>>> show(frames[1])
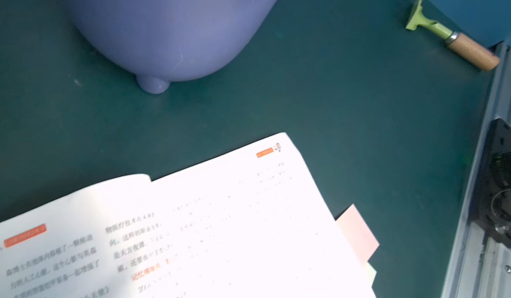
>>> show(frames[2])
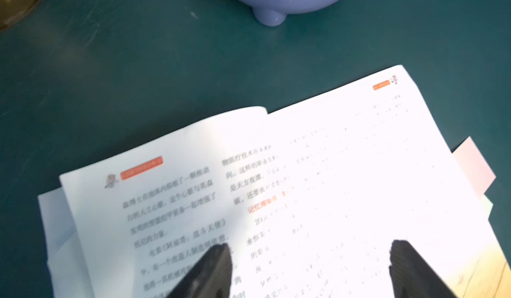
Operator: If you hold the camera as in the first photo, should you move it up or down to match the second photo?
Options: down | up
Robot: down
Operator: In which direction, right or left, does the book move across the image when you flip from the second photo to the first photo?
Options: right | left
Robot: left
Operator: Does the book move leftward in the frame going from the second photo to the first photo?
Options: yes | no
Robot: yes
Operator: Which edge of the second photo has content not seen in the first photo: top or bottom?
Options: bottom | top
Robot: bottom
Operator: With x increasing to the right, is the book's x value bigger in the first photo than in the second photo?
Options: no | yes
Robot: no
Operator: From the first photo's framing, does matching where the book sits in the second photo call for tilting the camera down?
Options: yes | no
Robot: yes
